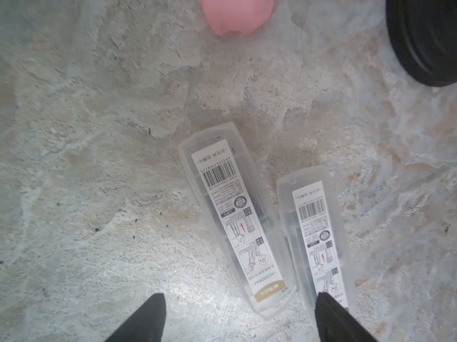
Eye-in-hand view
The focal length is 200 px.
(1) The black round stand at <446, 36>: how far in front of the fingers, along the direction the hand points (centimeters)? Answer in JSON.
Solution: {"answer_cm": 12.3}
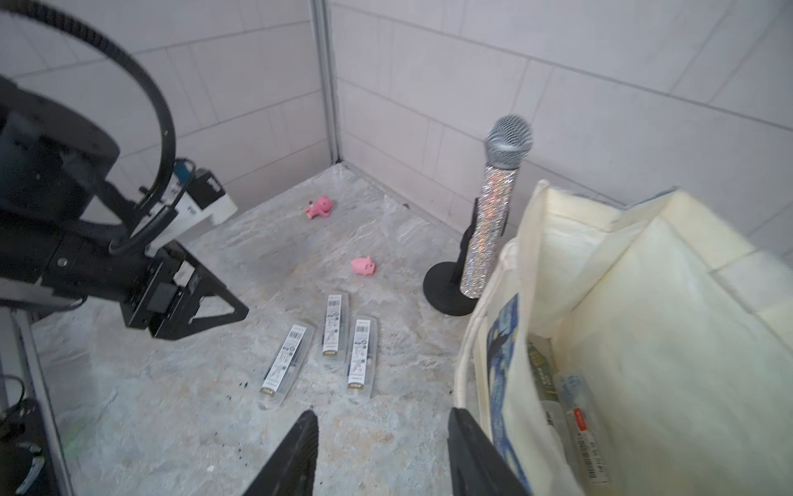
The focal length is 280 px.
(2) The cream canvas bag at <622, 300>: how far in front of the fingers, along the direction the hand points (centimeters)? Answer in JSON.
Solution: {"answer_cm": 21.2}
